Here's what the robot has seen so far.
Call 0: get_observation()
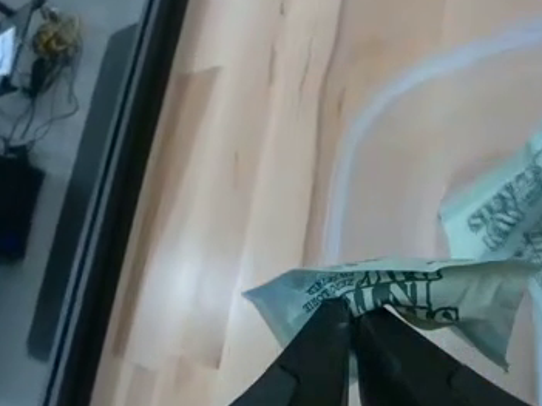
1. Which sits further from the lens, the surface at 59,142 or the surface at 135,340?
the surface at 59,142
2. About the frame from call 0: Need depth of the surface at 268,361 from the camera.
approx. 0.207 metres
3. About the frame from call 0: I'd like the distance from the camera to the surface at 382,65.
approx. 0.216 metres
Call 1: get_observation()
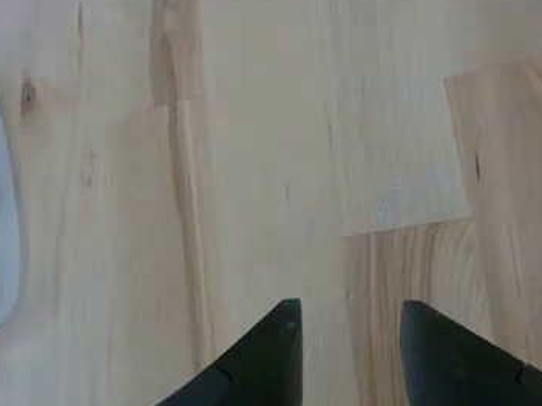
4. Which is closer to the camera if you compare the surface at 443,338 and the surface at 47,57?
the surface at 443,338
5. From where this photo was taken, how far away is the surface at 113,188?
approx. 0.202 metres
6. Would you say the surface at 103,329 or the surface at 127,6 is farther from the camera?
the surface at 127,6
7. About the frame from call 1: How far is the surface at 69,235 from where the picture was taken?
approx. 0.204 metres
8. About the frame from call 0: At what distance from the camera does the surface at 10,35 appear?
approx. 2.865 metres
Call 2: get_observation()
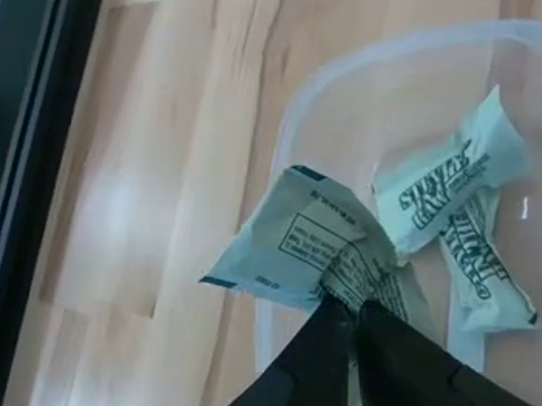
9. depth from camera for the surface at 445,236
approx. 0.158 metres
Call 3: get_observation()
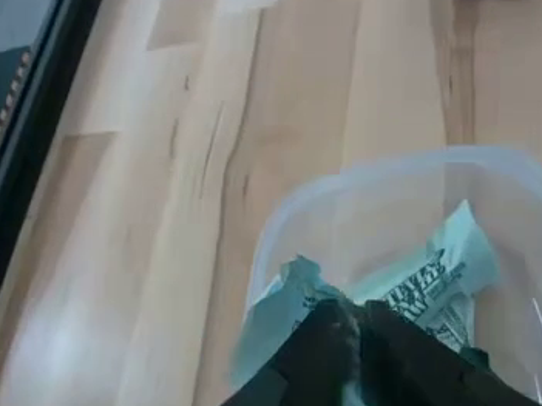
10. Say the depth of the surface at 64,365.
approx. 0.233 metres
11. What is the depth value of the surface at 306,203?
approx. 0.213 metres
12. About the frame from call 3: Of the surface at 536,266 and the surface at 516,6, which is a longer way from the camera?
the surface at 516,6
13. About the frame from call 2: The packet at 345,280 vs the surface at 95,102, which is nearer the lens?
the packet at 345,280
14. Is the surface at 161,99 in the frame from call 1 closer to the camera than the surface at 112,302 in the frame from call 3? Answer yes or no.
yes
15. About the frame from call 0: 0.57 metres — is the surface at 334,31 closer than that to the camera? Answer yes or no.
yes
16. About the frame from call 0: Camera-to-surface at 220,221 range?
approx. 0.254 metres
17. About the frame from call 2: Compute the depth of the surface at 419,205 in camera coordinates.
approx. 0.164 metres
